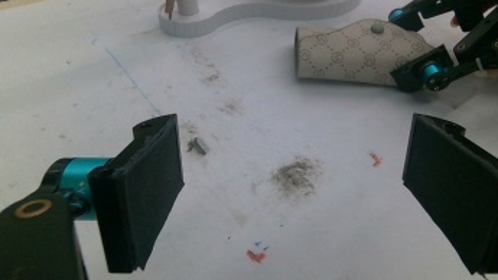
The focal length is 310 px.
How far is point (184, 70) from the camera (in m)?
0.262
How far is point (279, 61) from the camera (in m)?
0.276
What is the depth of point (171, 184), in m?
0.095
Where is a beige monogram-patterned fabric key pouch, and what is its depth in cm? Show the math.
Position in the image: (355, 54)
Edge pixels: (296, 44), (419, 55)
Apparent size = √((419 − 296)² + (55 − 44)²) = 123 px
Real size ≈ 9.4 cm
Distance from the camera = focal length × real size / apparent size = 310 × 9.4 / 123 = 23.7 cm
